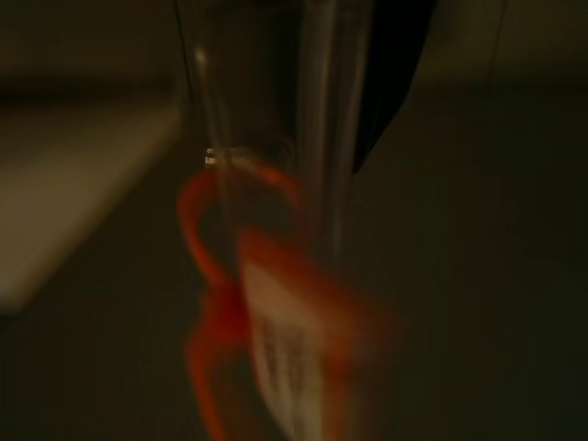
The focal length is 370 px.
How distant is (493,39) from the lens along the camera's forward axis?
68.7cm
